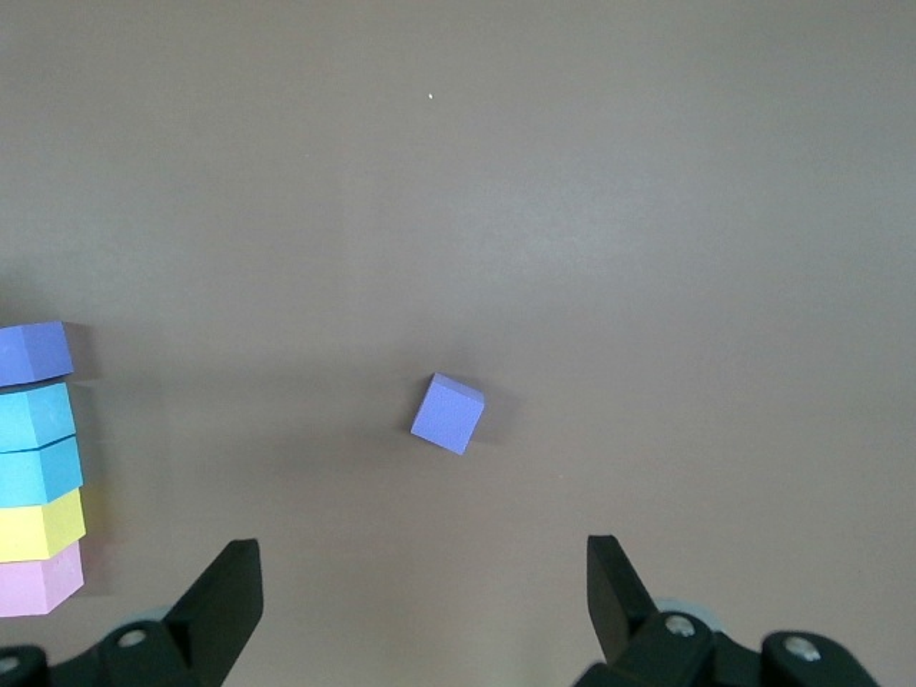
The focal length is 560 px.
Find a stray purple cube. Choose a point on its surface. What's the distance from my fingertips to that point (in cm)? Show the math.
Where the fingertips would meet: pixel (425, 547), depth: about 16.4 cm
Stray purple cube: pixel (450, 412), depth: about 58.0 cm
Forward = object depth - fingertip depth = 58.0 - 16.4 = 41.6 cm
Right of the fingertips: about -0.1 cm
Down from the fingertips: about 1.0 cm
Total distance = sqrt(forward^2 + right^2 + down^2) = sqrt(41.6^2 + (-0.1)^2 + 1.0^2) = 41.6 cm
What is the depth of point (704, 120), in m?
0.598
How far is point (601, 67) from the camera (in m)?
0.592
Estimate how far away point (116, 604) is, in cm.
67.0
